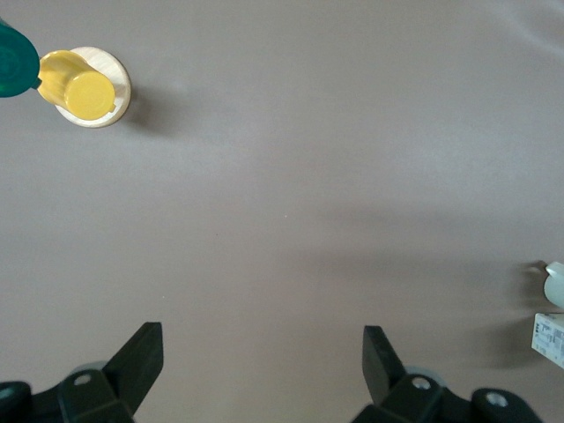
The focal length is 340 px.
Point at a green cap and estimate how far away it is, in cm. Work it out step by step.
Position in the image: (18, 53)
Edges: (19, 33), (19, 93)
Size in pixels = 93 − 33 = 60 px
True size ≈ 5.5 cm
Depth = focal length × true size ÷ size in pixels = 340 × 5.5 ÷ 60 = 31.2 cm
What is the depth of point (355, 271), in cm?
63.3
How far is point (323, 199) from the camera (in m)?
0.614
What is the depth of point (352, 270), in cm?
63.2
